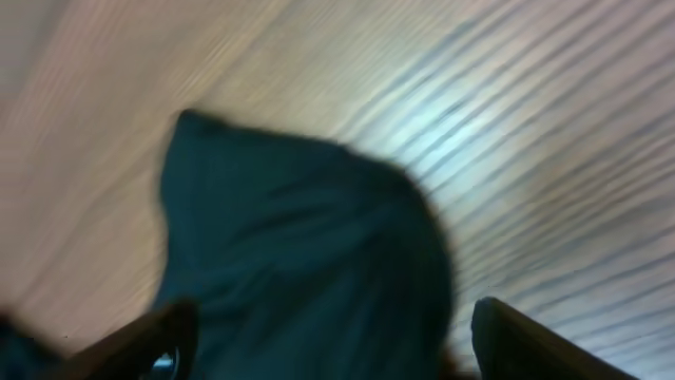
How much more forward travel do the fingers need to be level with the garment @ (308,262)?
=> 0.109 meters.
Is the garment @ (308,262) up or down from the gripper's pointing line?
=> Down.
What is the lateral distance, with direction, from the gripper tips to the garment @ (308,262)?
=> 0.017 meters left.
